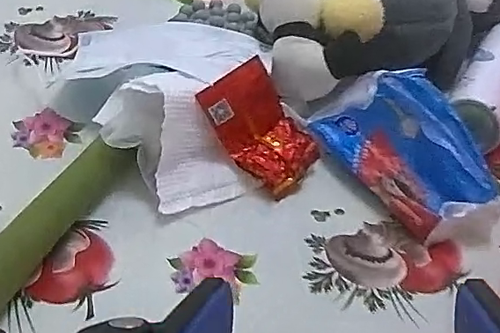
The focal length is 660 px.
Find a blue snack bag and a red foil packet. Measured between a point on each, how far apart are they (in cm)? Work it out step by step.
Blue snack bag: pixel (408, 151), depth ≈ 51.8 cm
Red foil packet: pixel (257, 124), depth ≈ 48.7 cm
Gap in the image plane ≈ 11.7 cm
Depth gap = 51.8 − 48.7 = 3.1 cm
Total distance = √(gap in the image plane² + depth gap²) = √(11.7² + 3.1²) = 12.1 cm
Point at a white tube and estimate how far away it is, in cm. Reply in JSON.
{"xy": [492, 80], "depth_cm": 58.8}
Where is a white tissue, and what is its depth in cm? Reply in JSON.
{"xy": [180, 142], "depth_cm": 45.1}
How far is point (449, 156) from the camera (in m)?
0.494
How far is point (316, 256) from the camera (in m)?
0.452
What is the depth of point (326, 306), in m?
0.422
